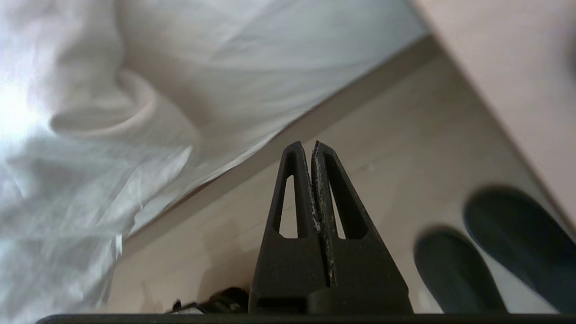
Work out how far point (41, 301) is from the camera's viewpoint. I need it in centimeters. 30.7 cm
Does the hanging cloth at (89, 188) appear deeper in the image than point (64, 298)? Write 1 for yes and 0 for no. 0
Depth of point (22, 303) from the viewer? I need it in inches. 11.5 in
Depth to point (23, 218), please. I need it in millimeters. 187 mm
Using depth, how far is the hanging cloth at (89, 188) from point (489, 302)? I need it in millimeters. 670 mm
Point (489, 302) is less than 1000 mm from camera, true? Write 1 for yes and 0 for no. 1
